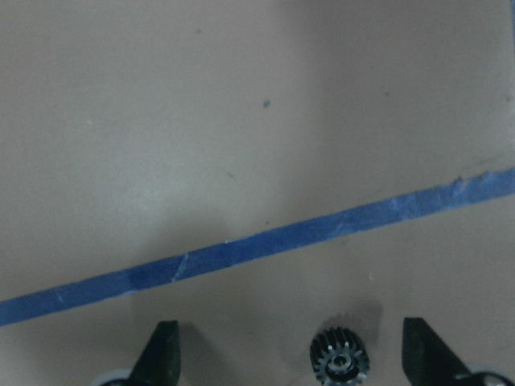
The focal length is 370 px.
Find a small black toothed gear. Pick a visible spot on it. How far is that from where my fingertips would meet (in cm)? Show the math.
Where the fingertips would meet: at (288, 327), depth ~ 16.0 cm
Small black toothed gear: at (339, 355), depth ~ 14.5 cm
Forward = object depth - fingertip depth = 14.5 - 16.0 = -1.5 cm
Right of the fingertips ~ 1.9 cm
Down from the fingertips ~ 0.5 cm
Distance = sqrt(forward**2 + right**2 + down**2) = sqrt((-1.5)**2 + 1.9**2 + 0.5**2) = 2.5 cm
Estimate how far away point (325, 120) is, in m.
0.130
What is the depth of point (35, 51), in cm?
12.1
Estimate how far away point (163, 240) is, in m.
0.138
